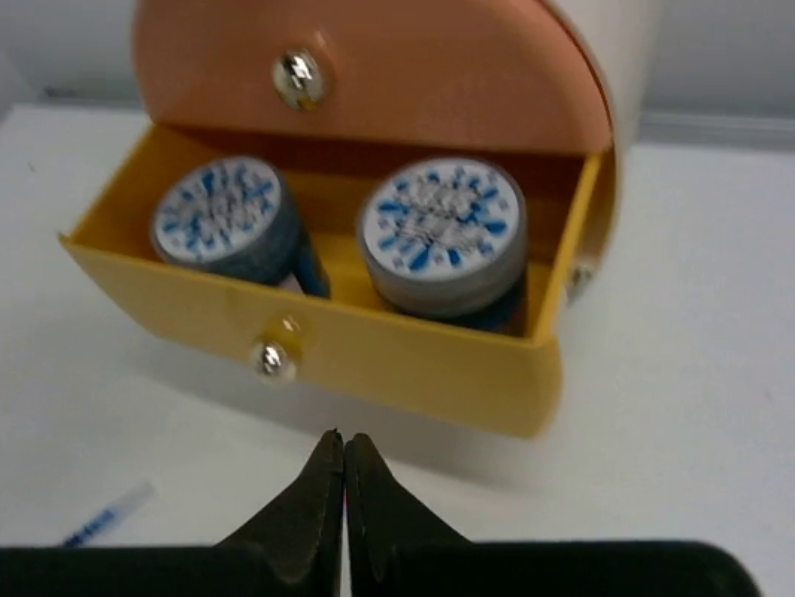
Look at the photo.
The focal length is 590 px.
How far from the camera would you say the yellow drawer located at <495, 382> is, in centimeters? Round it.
21 cm.
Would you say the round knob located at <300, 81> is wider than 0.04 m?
No.
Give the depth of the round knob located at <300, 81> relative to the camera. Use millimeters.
215 mm.
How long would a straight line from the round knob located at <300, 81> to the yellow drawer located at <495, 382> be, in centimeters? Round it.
13 cm.
